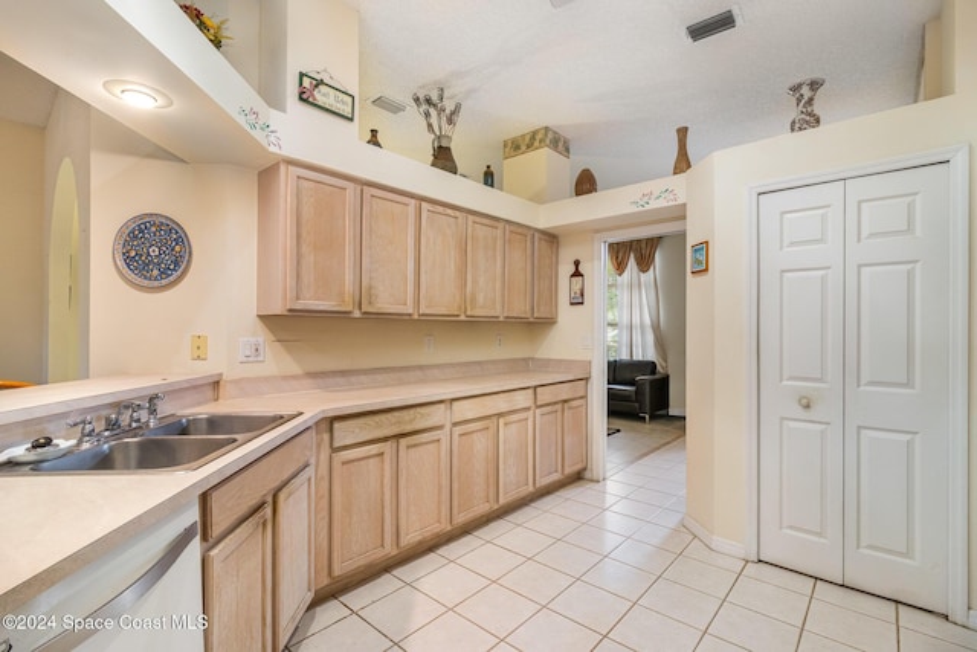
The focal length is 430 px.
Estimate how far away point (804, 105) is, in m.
2.57
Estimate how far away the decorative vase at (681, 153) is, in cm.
322.1
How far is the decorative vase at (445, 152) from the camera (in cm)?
310.9
